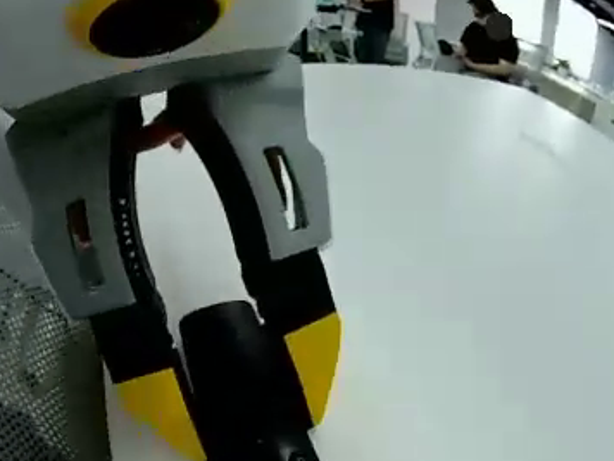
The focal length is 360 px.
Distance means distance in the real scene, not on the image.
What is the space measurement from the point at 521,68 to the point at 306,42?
1.468 metres

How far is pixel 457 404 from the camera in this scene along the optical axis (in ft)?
0.455

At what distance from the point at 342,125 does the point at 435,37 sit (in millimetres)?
3081

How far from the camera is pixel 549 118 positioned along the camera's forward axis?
2.218ft

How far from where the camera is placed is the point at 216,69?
0.290ft

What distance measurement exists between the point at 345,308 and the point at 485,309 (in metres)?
0.083

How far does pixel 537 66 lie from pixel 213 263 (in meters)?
2.826

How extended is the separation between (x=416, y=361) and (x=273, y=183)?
0.109 meters

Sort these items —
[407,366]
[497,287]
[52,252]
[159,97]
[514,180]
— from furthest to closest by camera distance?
1. [159,97]
2. [514,180]
3. [497,287]
4. [407,366]
5. [52,252]

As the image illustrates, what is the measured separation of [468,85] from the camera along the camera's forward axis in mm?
772

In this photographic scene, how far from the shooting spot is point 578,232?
27.4 cm

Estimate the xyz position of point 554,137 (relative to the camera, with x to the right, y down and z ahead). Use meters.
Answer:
(0.441, -0.198, 0.537)

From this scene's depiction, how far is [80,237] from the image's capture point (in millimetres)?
91

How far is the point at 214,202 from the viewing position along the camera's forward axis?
0.265 m

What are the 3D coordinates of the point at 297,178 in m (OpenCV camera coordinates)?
(-0.003, -0.016, 0.109)

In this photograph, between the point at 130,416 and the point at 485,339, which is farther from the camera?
the point at 485,339

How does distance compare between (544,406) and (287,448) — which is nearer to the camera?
(287,448)

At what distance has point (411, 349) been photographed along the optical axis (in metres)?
0.163

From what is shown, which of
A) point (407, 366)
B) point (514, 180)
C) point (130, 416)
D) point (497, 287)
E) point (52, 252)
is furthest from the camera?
point (514, 180)

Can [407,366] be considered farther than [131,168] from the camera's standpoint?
Yes

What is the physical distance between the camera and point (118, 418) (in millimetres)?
124

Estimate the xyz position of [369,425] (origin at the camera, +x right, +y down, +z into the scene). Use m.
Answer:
(0.027, 0.077, 0.131)

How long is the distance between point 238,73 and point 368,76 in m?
0.662
